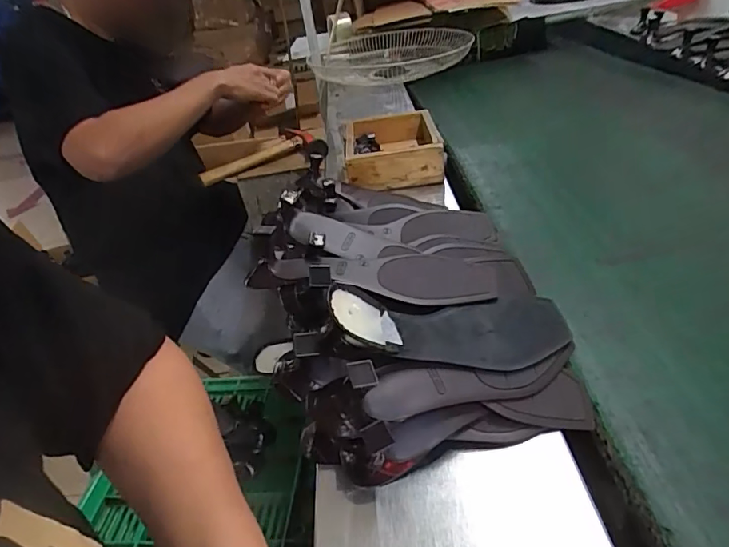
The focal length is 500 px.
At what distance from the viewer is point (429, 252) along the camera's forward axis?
0.521m

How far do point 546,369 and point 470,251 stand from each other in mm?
154

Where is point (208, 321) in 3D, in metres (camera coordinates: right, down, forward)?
(-0.280, 0.087, 0.880)

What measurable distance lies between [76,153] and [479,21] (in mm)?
1299

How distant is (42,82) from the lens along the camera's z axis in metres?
0.763

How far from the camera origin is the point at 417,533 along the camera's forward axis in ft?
1.136

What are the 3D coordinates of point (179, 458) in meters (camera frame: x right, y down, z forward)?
(-0.105, 0.105, 0.278)

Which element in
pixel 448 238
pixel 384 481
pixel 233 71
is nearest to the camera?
pixel 384 481

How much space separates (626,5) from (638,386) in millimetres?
1643

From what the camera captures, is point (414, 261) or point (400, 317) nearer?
point (400, 317)

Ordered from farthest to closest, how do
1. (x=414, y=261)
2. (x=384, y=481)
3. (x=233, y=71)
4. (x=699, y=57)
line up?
(x=699, y=57) > (x=233, y=71) > (x=414, y=261) > (x=384, y=481)

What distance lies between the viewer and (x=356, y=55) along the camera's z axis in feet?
5.450

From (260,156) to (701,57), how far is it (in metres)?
0.968

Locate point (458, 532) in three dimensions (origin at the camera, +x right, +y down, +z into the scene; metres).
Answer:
(0.064, 0.177, 0.341)

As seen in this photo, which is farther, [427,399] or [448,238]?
[448,238]

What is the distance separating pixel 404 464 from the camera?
1.243 feet

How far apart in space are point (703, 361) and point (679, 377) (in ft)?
0.124

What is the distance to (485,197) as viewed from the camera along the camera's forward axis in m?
0.761

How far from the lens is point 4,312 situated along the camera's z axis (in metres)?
0.216

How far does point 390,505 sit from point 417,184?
0.529 metres

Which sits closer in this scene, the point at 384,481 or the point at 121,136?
the point at 384,481

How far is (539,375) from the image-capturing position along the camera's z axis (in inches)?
16.66

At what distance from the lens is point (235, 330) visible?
88.8cm
